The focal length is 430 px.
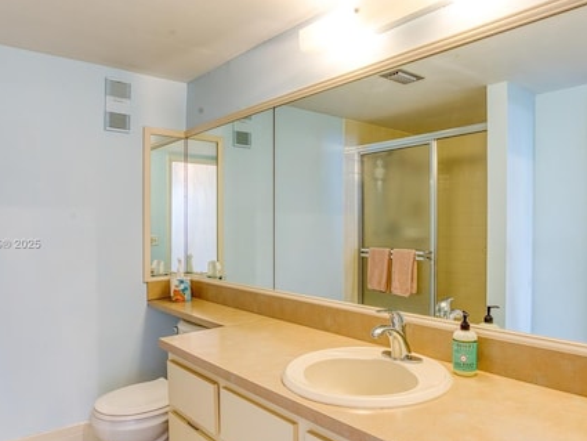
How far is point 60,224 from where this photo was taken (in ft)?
8.25

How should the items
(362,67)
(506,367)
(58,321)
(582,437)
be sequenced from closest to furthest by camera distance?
(582,437), (506,367), (362,67), (58,321)

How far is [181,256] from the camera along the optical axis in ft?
9.80

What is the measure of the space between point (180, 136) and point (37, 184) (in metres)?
0.92

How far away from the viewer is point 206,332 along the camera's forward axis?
1922 millimetres

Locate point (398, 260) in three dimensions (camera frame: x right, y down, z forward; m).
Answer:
(0.47, 0.18, 1.89)

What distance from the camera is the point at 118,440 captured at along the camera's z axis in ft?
6.61

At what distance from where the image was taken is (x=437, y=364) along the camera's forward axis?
4.48 ft

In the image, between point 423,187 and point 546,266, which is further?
point 423,187

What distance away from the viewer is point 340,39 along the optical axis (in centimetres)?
181

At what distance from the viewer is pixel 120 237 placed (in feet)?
8.91

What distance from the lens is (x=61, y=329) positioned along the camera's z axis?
2498mm

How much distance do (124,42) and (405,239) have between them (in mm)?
1741

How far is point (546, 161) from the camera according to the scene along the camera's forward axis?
134 cm

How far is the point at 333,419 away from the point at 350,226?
1305 mm

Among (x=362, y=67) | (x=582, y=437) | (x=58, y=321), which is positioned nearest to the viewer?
(x=582, y=437)

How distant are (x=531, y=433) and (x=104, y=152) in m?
2.58

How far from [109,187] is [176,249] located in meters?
0.58

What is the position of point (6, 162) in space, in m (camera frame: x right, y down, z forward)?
(-1.52, -0.30, 2.36)

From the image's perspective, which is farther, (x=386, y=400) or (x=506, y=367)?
(x=506, y=367)

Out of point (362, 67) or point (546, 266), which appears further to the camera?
point (362, 67)

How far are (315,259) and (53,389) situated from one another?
168 cm

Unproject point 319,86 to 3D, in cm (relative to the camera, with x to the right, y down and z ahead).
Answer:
(12, -60, 197)
